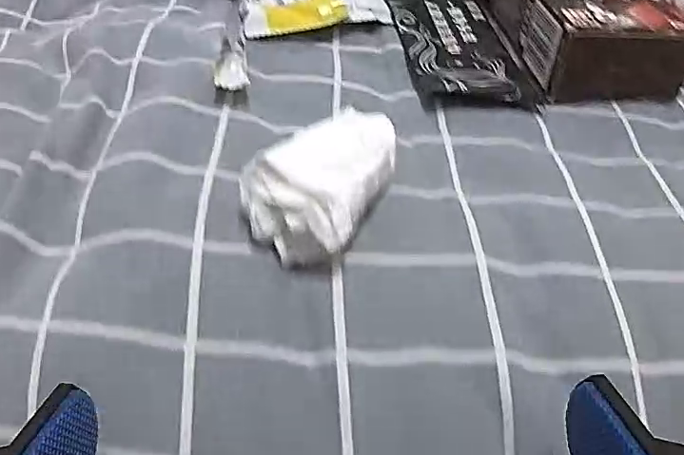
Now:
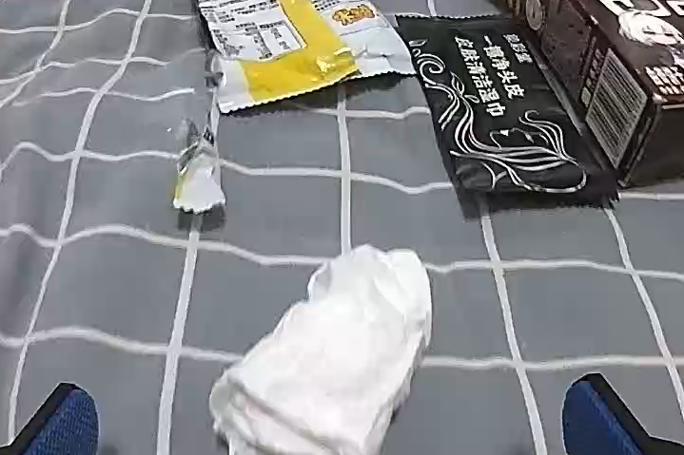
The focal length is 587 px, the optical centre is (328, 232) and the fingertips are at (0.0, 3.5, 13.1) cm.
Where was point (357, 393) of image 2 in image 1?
[342, 168]
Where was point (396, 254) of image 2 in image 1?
[371, 114]
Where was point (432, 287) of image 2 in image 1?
[398, 144]
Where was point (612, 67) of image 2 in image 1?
[538, 12]
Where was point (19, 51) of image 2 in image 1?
[77, 1]
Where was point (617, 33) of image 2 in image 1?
out of view
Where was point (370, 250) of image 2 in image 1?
[354, 112]
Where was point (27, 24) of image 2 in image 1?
out of view
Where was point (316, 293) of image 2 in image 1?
[315, 128]
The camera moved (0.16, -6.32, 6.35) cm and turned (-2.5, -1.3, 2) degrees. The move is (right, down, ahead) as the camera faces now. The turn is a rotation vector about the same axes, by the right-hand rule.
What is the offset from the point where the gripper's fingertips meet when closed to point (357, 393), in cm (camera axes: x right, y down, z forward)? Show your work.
Same point in image 1: (342, 168)
Lens distortion: small
Without the rotation = (342, 168) rotated by (2.5, 1.3, -2) degrees = (353, 141)
Disparity in y = 141 - 393 = -252 px
Pixels from centre = 141 - 232 = -91 px
Depth = (focal length * move down - pixels from centre * move ahead) / disparity = (587 * (-6.32) - (-91) * 6.35) / (-252) = (-3709.84 - (-577.85)) / (-252) = -3131.99 / (-252) = 12.4 cm
Right of the camera = (x - centre x) * depth / focal length = (357 - 328) * 12.4 / 587 = 0.6 cm
Down from the camera = (y - centre y) * depth / focal length = (393 - 232) * 12.4 / 587 = 3.4 cm
Offset = (right, down, depth) - fingertips = (0.6, 3.4, 12.4) - (0.0, 3.5, 13.1) = (0.6, -0.1, -0.7) cm
Would the fingertips close on that exact spot? yes
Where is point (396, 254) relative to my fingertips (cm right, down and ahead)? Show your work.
Same point in image 1: (371, 114)
Lens distortion: small
Without the rotation = (371, 114) rotated by (2.5, 1.3, -2) degrees = (380, 85)
Disparity in y = 85 - 254 = -169 px
Pixels from centre = 85 - 232 = -147 px
Depth = (focal length * move down - pixels from centre * move ahead) / disparity = (587 * (-6.32) - (-147) * 6.35) / (-169) = (-3709.84 - (-933.45)) / (-169) = -2776.39 / (-169) = 16.4 cm
Right of the camera = (x - centre x) * depth / focal length = (396 - 328) * 16.4 / 587 = 1.9 cm
Down from the camera = (y - centre y) * depth / focal length = (254 - 232) * 16.4 / 587 = 0.6 cm
Offset = (right, down, depth) - fingertips = (1.9, 0.6, 16.4) - (0.0, 3.5, 13.1) = (1.9, -2.9, 3.3) cm
Would the fingertips close on that exact spot? no
